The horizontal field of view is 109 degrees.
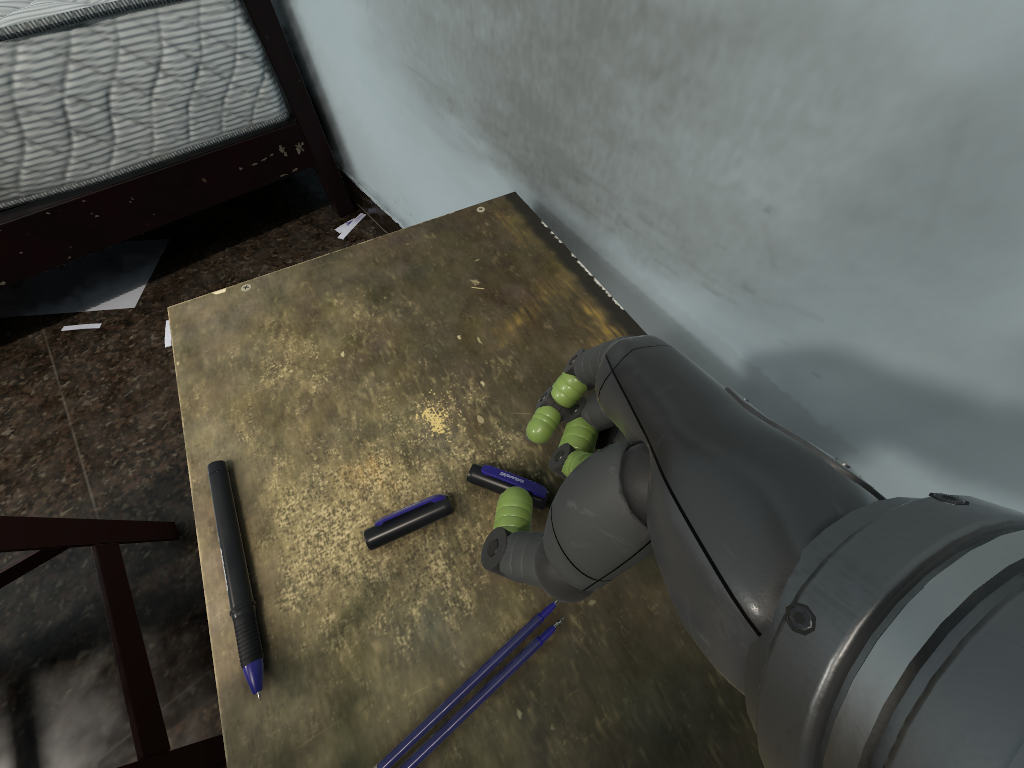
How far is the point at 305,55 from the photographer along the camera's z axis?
2.181 ft

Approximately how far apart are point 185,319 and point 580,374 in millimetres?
331

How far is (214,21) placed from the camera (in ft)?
1.822

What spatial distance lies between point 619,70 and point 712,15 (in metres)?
0.068

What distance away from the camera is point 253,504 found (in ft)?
0.753

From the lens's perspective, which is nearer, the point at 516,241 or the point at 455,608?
the point at 455,608

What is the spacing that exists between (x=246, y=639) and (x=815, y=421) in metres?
0.412

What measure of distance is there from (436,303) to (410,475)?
5.82 inches

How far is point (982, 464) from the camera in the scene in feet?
0.750

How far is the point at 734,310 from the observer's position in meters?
0.299

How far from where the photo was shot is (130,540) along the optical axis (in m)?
0.462

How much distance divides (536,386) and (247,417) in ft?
0.678

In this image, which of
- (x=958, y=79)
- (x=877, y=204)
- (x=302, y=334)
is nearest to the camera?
(x=958, y=79)

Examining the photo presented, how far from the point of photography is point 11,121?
49.8cm

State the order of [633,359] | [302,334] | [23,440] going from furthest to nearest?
[23,440] → [302,334] → [633,359]

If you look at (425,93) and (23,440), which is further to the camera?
(23,440)

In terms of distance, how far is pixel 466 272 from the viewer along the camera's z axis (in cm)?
33.1

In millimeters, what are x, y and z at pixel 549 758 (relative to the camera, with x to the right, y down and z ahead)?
(18, 177, 173)

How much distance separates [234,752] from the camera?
17.3cm

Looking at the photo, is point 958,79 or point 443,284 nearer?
point 958,79

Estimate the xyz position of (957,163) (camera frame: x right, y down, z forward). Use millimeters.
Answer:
(206, -102, 170)

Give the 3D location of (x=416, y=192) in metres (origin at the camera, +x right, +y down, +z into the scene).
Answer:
(-0.165, -0.331, 0.634)

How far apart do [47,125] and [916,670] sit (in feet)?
3.078
